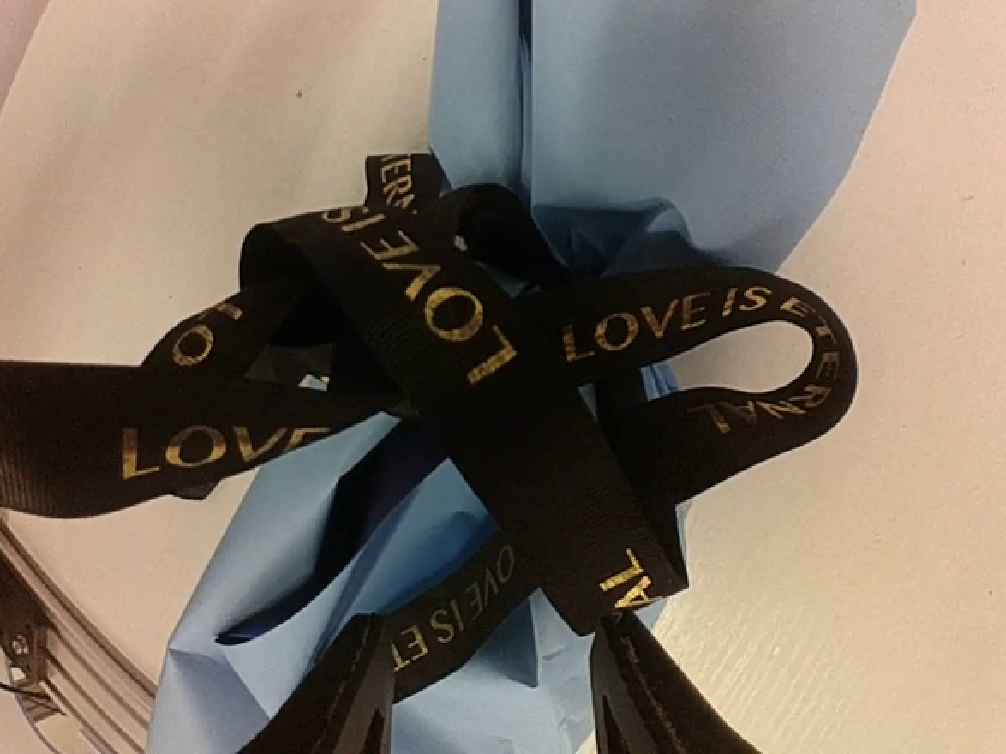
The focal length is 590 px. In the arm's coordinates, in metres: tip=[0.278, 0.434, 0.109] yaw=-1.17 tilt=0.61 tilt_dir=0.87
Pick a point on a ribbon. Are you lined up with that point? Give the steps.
Ribbon: pixel (470, 359)
Going straight down, the gripper lands at: (529, 602)
Error right in the picture: about -0.006 m
Error up in the picture: about 0.049 m
Picture right, in the arm's axes = (cos(yaw), sin(yaw)) = (cos(-1.17), sin(-1.17)) = (0.390, -0.921)
Picture up, in the arm's axes = (-sin(yaw), cos(yaw)) = (0.921, 0.390)
Move = error right * picture right + error up * picture up = -0.006 * (0.390, -0.921) + 0.049 * (0.921, 0.390) = (0.043, 0.025) m
Goal = tip + move = (0.278, 0.434) + (0.043, 0.025) = (0.321, 0.459) m
Distance to move = sqrt(0.043^2 + 0.025^2) = 0.050 m
Lined up (within 0.02 m)? 0.050 >= 0.02, so no
